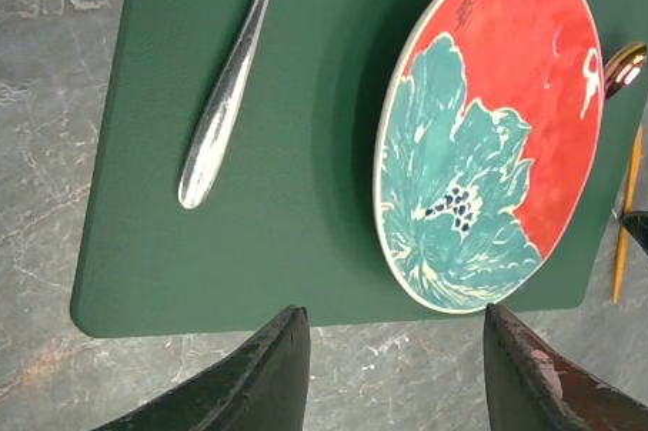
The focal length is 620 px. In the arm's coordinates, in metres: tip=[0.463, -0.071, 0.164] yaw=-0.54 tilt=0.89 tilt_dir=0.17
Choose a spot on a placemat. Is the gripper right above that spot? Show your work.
Placemat: pixel (184, 271)
Where the gripper would land: (142, 193)
Error right in the image ~ 0.014 m
Error up in the image ~ -0.039 m
Image right, in the arm's axes = (cos(yaw), sin(yaw)) = (cos(-0.54), sin(-0.54)) = (0.858, -0.514)
Image up, in the arm's axes = (-sin(yaw), cos(yaw)) = (0.514, 0.858)
Move = error right * image right + error up * image up = 0.014 * (0.858, -0.514) + (-0.039) * (0.514, 0.858) = (-0.008, -0.041) m
Target = tip + move = (0.463, -0.071) + (-0.008, -0.041) = (0.455, -0.112) m
Distance to move = sqrt((-0.008)**2 + (-0.041)**2) = 0.042 m
Lined up (within 0.02 m)? 0.042 >= 0.02, so no
